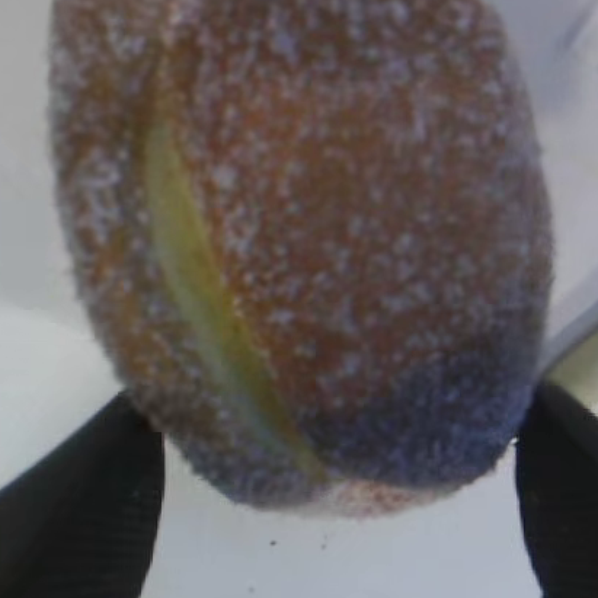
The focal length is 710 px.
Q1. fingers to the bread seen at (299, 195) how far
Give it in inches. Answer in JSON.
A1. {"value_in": 2.2}

